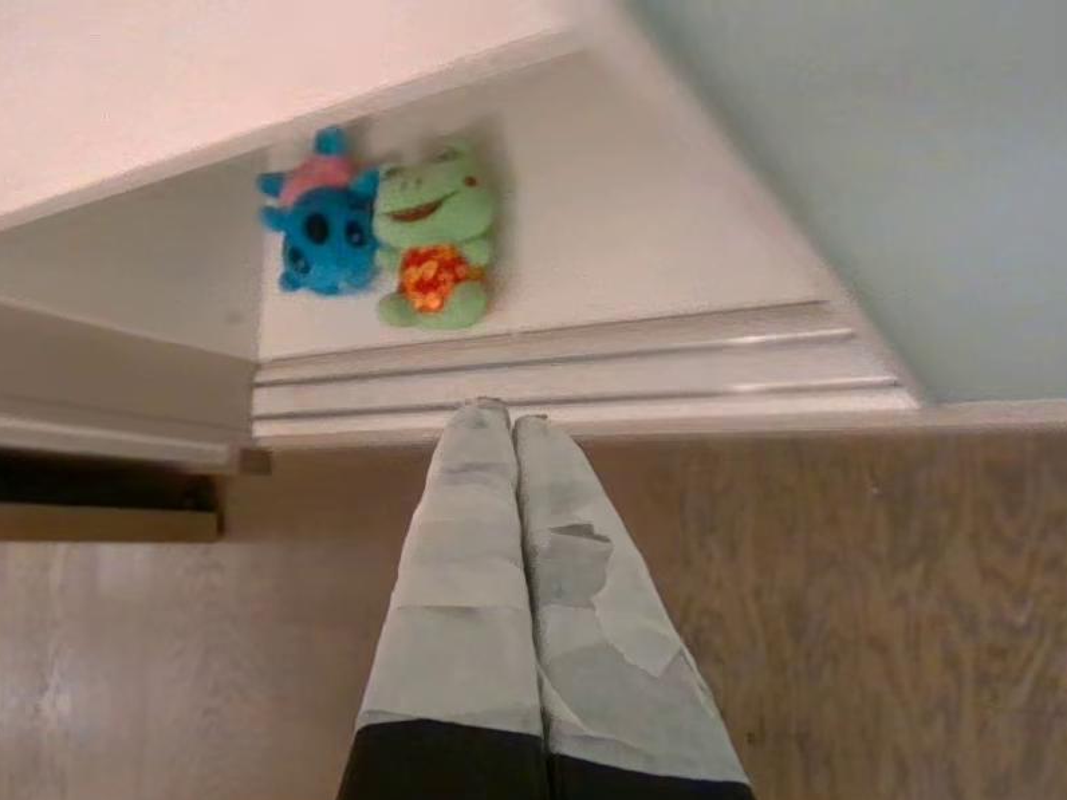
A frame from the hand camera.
Someone sees this photo reflected in a mirror. Which half, left or right, should they look at to find the blue plush toy? right
Splitting the photo down the middle, which half would be safe to throw away if the blue plush toy is needed, right or left? right
